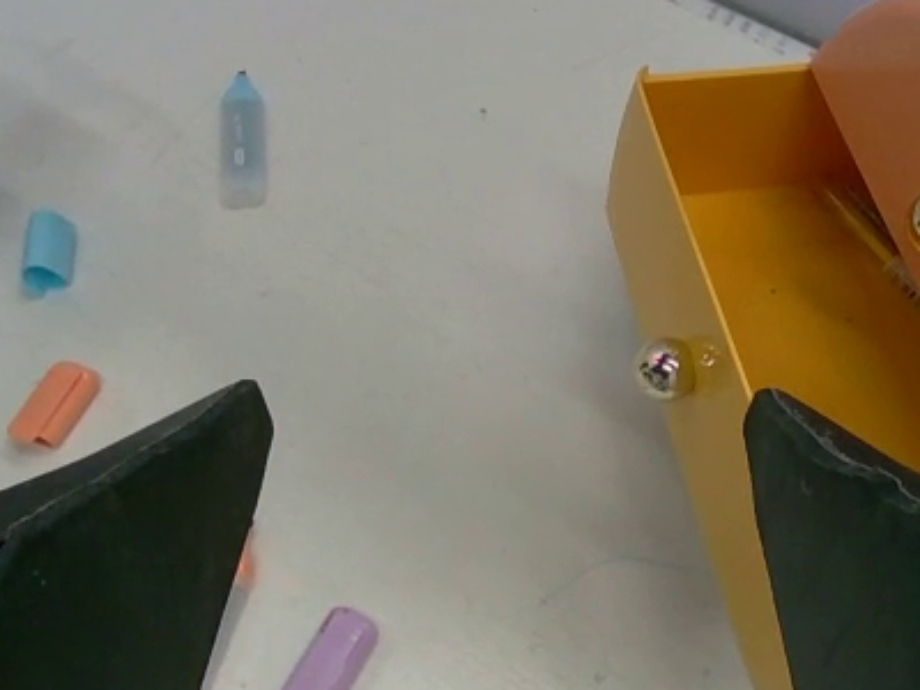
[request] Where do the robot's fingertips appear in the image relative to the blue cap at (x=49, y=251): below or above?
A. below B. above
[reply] A. below
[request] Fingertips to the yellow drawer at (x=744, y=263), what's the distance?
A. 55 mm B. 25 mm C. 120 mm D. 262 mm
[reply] D. 262 mm
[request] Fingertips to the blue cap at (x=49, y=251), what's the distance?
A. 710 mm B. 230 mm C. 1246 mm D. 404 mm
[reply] D. 404 mm
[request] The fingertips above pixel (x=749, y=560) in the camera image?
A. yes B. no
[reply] A. yes
